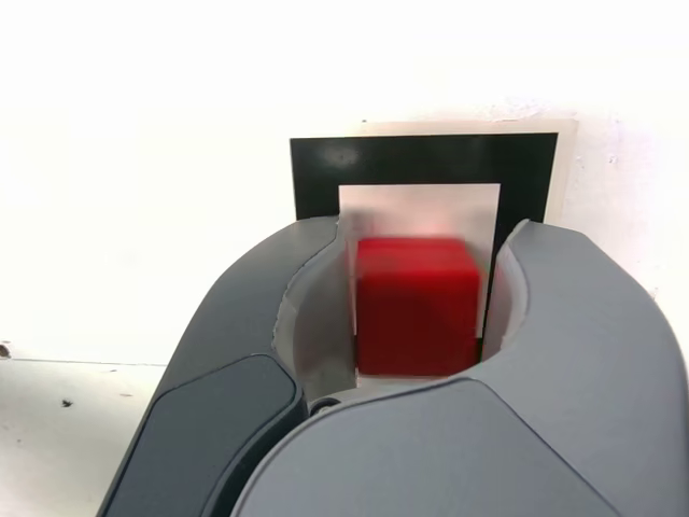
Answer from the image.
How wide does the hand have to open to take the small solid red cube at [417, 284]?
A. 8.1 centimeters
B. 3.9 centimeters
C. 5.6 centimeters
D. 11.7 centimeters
B
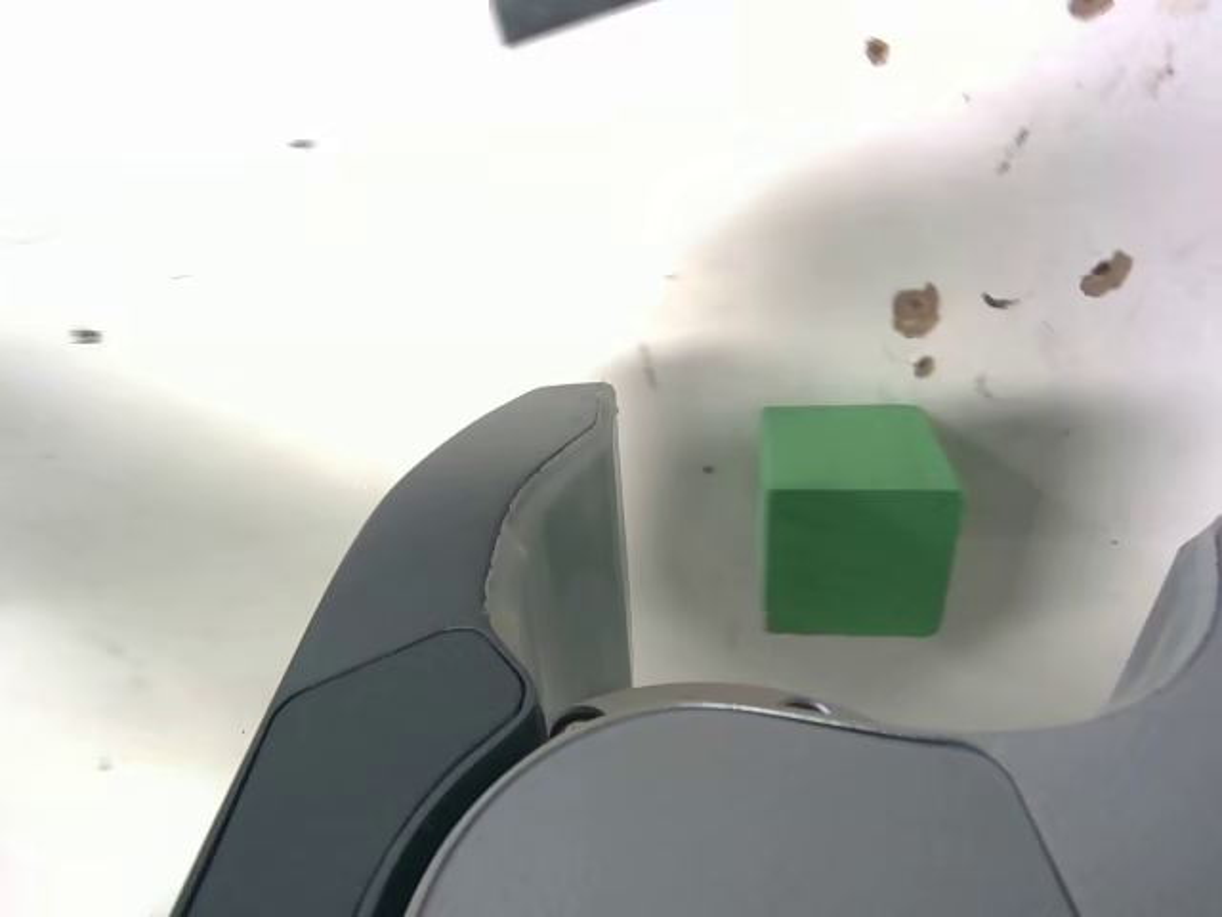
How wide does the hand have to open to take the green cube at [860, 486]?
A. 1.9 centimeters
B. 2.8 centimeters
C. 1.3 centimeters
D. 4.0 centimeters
D
